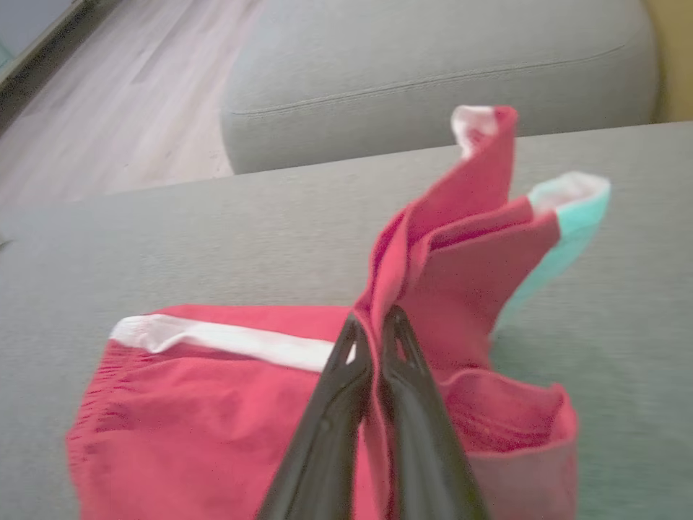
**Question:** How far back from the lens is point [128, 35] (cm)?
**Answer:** Looks like 200.4 centimetres.

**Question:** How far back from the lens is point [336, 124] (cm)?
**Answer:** Looks like 46.2 centimetres.

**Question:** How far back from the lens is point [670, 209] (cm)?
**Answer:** Looks like 19.8 centimetres.

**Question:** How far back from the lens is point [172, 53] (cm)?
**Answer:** Looks like 165.6 centimetres.

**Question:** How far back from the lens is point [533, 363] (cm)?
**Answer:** Looks like 16.9 centimetres.

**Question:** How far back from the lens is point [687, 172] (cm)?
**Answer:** Looks like 21.2 centimetres.

